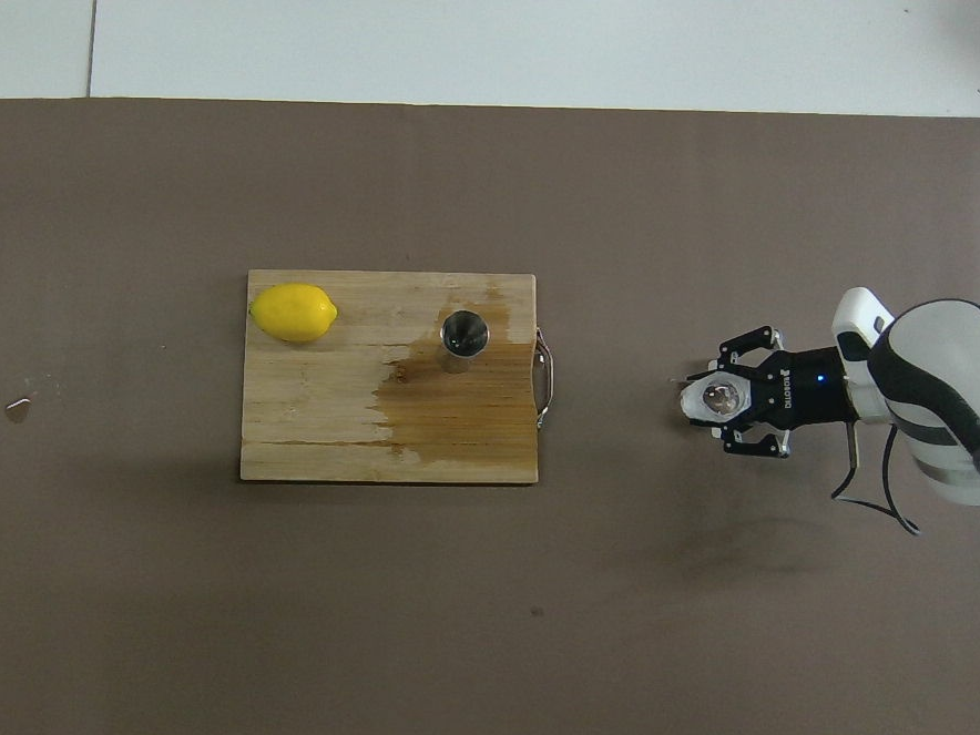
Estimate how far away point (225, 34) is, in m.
0.94
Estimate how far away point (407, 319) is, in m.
0.88
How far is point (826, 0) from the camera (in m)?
0.97
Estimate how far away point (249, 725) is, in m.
0.82
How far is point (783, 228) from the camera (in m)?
0.92
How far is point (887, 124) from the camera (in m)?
0.93
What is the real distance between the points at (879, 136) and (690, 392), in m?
0.41
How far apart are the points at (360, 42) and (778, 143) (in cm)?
52.9
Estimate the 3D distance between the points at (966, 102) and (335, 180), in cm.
78.4
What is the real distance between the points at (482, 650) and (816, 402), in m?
0.43
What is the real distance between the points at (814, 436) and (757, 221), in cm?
26.6
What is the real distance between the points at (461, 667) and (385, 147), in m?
0.62
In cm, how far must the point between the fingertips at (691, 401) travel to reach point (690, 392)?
1.1
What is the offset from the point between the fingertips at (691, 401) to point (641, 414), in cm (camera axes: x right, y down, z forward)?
-5.3, 1.4, 1.2
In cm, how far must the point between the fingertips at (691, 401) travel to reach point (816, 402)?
15.0
